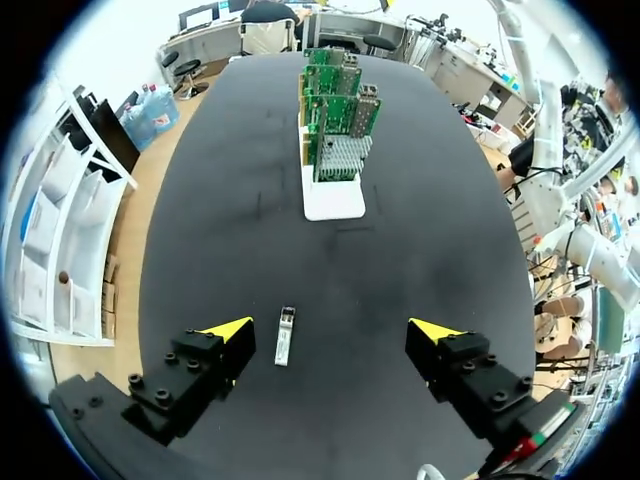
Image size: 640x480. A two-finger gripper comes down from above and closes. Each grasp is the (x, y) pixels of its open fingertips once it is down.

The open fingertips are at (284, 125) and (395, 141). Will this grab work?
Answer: No

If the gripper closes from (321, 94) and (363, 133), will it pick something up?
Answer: Yes

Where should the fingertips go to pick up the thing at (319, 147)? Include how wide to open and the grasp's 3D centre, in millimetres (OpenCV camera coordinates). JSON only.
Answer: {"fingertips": [[292, 105], [391, 121]], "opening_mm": 90, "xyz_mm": [11, -117, 158]}

